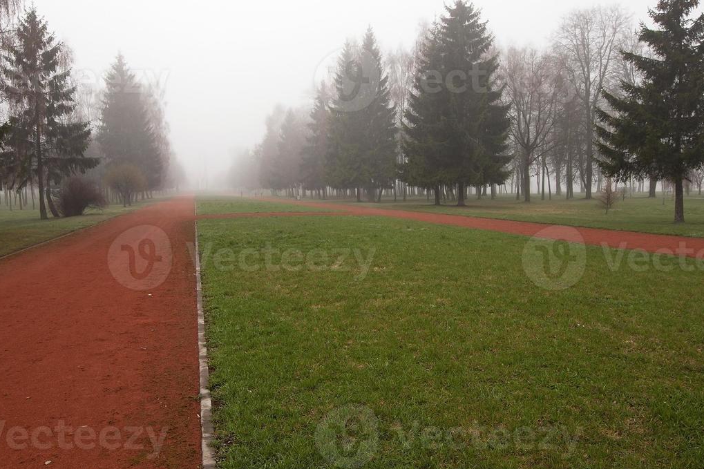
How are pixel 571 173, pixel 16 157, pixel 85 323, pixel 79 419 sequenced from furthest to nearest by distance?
pixel 571 173, pixel 16 157, pixel 85 323, pixel 79 419

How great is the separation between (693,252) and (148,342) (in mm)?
14128

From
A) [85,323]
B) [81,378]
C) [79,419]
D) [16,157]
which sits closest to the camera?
[79,419]

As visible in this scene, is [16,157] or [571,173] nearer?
[16,157]

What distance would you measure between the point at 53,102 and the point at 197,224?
1877 centimetres

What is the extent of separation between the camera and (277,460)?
3719 mm

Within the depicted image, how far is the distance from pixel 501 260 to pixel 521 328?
17.3ft

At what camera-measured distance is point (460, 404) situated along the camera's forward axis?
15.0 feet

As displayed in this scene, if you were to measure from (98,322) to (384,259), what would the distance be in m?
6.77

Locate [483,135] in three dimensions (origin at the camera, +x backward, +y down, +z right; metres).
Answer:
(-34.48, -7.40, 9.79)

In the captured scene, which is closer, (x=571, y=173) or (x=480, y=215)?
(x=480, y=215)

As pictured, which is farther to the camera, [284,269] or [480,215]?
[480,215]

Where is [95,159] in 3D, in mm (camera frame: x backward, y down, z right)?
(-33794, -5660, -19341)

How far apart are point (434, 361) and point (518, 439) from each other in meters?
1.68

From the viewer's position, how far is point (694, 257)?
1230 cm

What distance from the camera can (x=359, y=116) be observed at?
4433cm

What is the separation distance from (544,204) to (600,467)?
3471 cm

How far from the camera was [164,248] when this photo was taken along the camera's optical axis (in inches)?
612

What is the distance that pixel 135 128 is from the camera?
52.2 metres

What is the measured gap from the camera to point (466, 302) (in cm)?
805

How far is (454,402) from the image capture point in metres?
4.62

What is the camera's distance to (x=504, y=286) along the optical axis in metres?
9.09

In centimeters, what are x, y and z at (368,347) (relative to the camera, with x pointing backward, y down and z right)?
(-610, 151, 21)
